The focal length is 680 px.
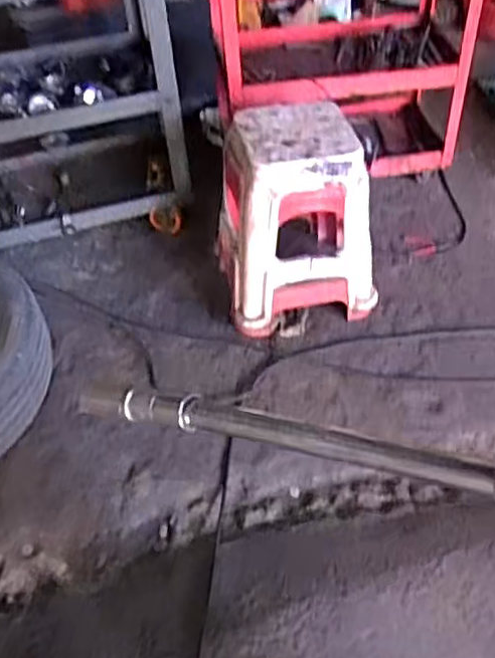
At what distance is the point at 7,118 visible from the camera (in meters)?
1.82

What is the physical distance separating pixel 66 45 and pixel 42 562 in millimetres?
1362

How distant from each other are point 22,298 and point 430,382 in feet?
3.82

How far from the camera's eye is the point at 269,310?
6.264 ft

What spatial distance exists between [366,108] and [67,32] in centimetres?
105.5

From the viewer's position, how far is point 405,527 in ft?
5.07

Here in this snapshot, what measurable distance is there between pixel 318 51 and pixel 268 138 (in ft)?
2.40

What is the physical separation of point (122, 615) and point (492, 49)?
2264 millimetres

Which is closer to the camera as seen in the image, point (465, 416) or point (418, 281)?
point (465, 416)

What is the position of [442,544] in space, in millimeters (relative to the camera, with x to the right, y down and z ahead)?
(432, 478, 1501)

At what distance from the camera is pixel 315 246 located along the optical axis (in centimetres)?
227.0

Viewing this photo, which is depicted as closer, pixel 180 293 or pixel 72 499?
pixel 72 499

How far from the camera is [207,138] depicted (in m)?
2.73

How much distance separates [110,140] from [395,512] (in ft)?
4.68

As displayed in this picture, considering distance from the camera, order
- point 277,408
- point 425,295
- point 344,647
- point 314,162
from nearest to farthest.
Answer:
point 344,647 → point 314,162 → point 277,408 → point 425,295

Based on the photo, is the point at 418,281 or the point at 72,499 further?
the point at 418,281

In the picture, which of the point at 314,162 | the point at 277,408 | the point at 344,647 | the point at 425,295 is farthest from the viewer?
the point at 425,295

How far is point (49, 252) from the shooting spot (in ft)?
6.81

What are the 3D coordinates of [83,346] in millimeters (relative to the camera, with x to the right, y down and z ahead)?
(-449, 46, 1921)

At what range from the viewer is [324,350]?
6.243ft

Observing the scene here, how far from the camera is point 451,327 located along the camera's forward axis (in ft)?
6.34

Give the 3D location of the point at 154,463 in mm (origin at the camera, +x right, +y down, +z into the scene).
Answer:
(-223, 326, 1693)

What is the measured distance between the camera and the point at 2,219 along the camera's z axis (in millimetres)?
2113
